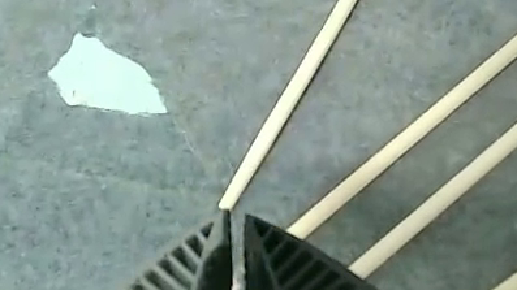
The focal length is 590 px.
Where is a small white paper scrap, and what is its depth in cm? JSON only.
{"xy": [94, 77], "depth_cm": 18.8}
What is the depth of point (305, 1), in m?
0.191
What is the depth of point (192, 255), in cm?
11.3
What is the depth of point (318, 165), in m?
0.183
